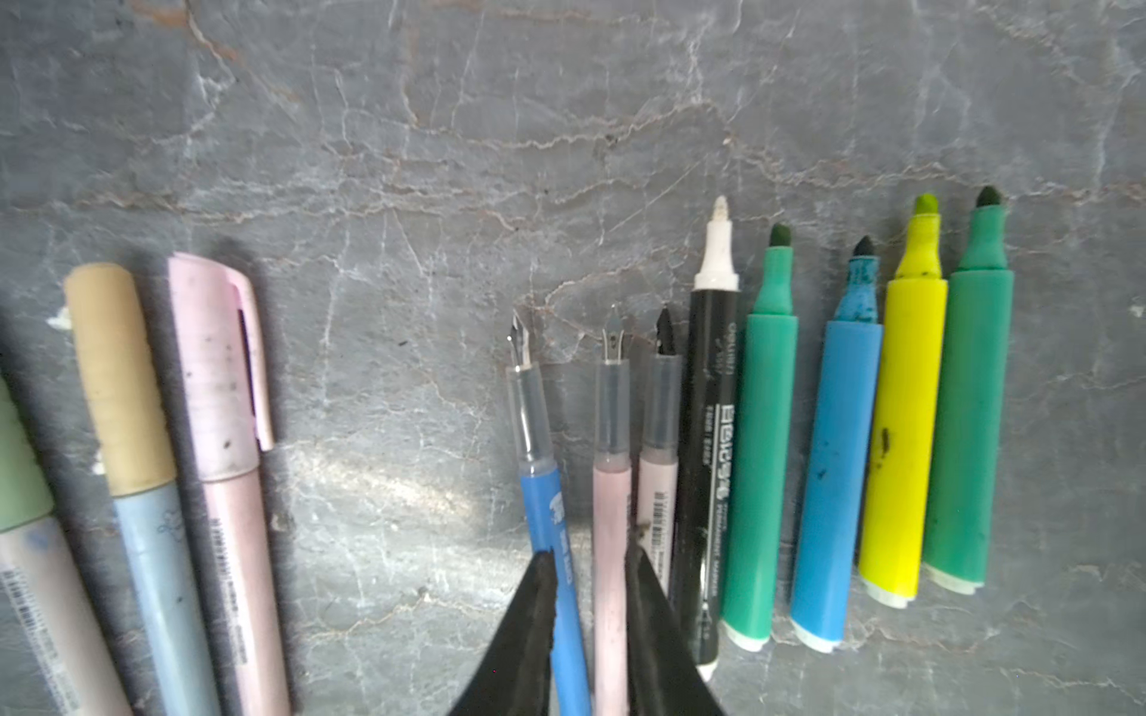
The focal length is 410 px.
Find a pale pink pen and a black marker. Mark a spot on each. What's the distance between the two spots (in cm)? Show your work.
Pale pink pen: pixel (212, 296), depth ~ 10.9 cm
Black marker: pixel (710, 364), depth ~ 11.8 cm
Offset in the image plane ~ 13.8 cm
Depth offset = 11.8 - 10.9 = 0.9 cm
Straight-line distance = sqrt(offset in the image plane**2 + depth offset**2) = sqrt(13.8**2 + 0.9**2) = 13.8 cm
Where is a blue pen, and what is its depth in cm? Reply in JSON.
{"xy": [853, 334], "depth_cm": 12.2}
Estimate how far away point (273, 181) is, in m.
0.118
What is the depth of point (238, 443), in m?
0.112
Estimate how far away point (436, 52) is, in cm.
12.0
